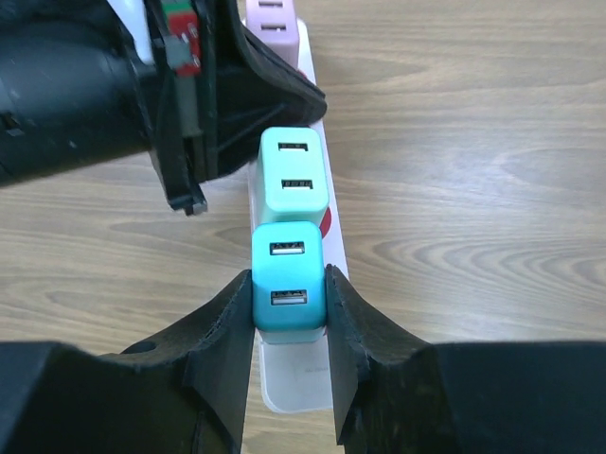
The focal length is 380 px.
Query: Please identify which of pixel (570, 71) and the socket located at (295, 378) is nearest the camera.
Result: The socket located at (295, 378) is closer.
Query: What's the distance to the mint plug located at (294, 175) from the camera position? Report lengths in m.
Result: 0.122 metres.
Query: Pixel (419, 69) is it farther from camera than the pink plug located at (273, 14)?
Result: yes
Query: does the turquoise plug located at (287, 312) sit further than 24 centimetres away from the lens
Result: no
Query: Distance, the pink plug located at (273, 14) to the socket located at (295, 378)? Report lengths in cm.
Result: Approximately 17.5 centimetres.
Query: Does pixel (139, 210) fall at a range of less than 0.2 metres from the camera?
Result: no
